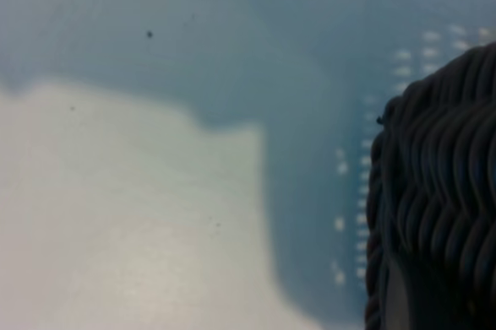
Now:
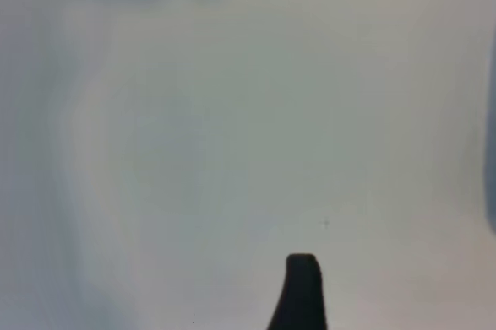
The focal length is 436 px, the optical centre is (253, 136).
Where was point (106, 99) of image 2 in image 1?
out of view
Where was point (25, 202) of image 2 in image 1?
out of view
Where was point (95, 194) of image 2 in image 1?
out of view
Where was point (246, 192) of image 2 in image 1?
out of view
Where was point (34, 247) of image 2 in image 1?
out of view
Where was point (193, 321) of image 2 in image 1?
out of view
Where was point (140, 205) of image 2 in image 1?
out of view
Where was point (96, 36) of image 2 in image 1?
out of view
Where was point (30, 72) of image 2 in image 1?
out of view
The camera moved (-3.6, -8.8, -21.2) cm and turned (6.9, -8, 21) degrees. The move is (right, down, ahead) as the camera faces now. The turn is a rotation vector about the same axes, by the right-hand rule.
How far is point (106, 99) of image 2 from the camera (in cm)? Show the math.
In image 1: out of view, so can't triangulate
Depth ≈ 34.5 cm
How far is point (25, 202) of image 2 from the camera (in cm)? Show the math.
In image 1: out of view, so can't triangulate
Depth ≈ 34.0 cm
